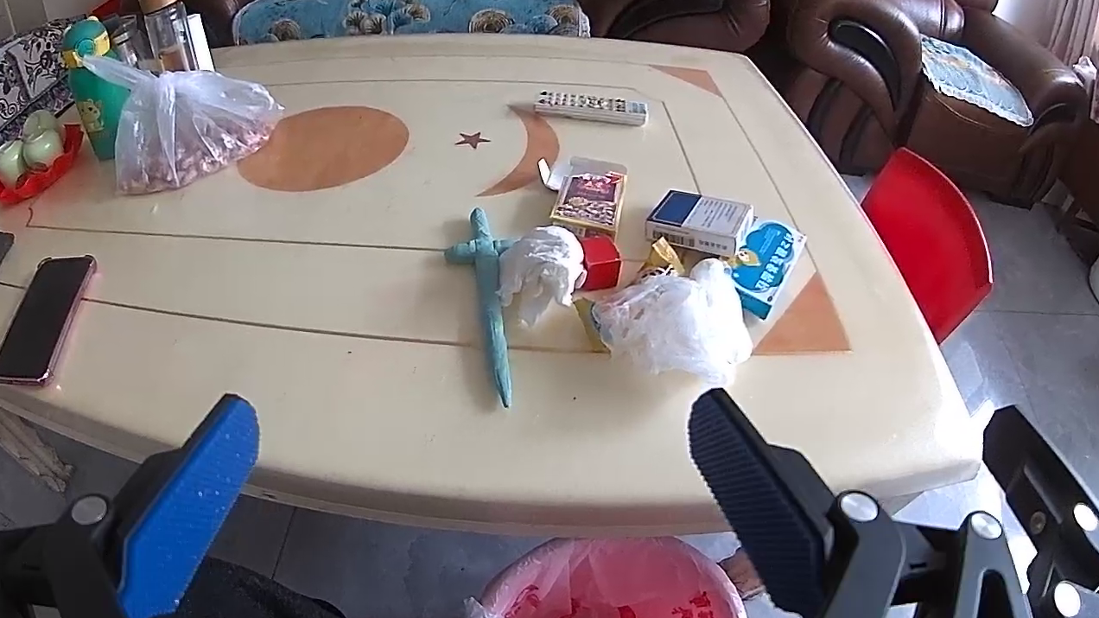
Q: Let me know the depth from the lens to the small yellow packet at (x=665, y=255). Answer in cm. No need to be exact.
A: About 42 cm.
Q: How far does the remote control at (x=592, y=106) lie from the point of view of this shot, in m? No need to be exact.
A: Maybe 0.63 m.
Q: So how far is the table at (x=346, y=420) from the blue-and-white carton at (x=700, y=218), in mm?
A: Somewhere around 336 mm.
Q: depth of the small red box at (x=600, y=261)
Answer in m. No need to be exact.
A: Approximately 0.41 m.
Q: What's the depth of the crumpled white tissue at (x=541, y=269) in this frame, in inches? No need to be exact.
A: Around 15 in.
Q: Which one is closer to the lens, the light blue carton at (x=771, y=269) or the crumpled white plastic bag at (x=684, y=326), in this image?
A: Closer: the crumpled white plastic bag
